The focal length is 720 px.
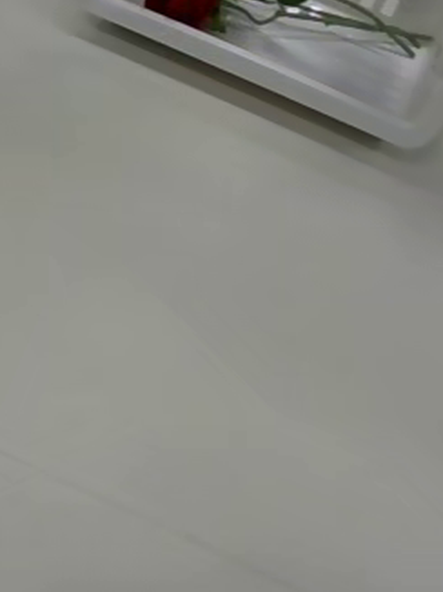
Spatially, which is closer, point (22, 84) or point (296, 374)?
point (296, 374)

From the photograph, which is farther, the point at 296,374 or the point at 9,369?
the point at 296,374

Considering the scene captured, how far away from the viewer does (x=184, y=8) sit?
2.206ft

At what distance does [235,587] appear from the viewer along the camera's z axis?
0.38 metres

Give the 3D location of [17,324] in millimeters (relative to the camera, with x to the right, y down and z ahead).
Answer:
(-129, 18, 440)

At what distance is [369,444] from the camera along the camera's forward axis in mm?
463

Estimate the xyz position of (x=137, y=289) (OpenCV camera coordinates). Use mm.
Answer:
(-59, -4, 488)

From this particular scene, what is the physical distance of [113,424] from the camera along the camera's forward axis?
1.361 ft

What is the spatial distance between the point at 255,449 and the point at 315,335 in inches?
4.36

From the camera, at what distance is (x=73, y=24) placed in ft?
2.25

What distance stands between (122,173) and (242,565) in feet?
1.03

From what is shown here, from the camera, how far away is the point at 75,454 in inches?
15.56

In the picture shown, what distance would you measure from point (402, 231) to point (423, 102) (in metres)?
0.14

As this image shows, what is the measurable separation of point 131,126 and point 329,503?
351mm

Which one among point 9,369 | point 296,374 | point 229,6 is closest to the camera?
point 9,369

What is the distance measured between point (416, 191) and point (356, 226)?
9.4 centimetres

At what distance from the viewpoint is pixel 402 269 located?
587 mm

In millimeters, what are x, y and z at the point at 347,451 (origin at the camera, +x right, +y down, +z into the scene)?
(77, 97, 455)

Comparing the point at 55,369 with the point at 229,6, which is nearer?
the point at 55,369

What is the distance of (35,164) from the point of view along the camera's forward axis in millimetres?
540

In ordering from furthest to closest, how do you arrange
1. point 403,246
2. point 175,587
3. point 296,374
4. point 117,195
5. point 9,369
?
point 403,246 > point 117,195 > point 296,374 > point 9,369 > point 175,587

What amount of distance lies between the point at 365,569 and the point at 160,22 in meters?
0.49

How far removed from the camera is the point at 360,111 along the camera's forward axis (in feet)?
2.16
